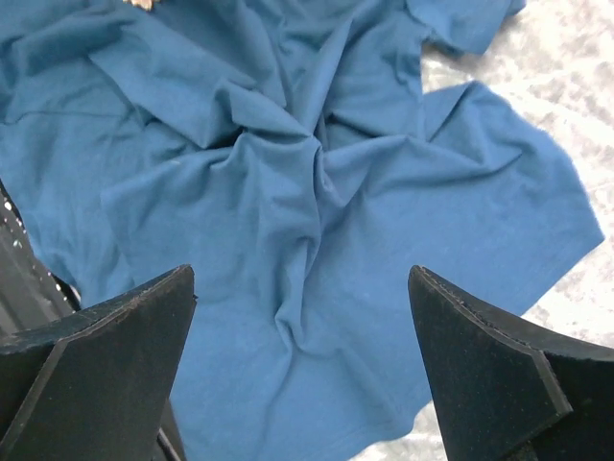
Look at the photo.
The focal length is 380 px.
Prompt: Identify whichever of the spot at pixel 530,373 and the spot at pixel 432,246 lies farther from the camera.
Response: the spot at pixel 432,246

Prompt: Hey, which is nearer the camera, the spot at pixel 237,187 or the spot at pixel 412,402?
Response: the spot at pixel 237,187

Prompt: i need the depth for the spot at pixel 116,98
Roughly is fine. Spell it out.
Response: thirty-two centimetres

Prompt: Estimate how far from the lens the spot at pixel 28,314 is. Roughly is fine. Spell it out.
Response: thirty centimetres

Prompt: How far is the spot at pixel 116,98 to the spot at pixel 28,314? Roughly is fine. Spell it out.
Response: nineteen centimetres

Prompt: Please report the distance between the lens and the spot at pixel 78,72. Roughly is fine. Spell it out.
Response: thirty-two centimetres

